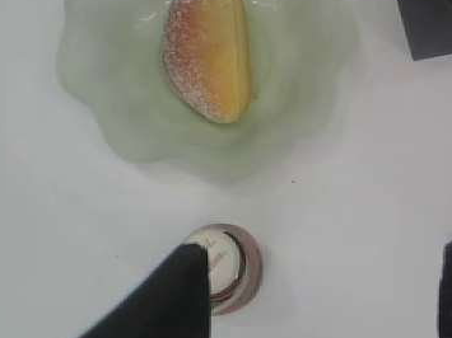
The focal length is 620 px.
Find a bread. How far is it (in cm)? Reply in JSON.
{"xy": [205, 55], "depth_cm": 44.9}
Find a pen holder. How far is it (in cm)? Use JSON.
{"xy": [443, 23], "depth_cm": 45.5}
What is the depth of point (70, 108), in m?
0.496
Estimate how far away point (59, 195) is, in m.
0.477
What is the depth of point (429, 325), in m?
0.471
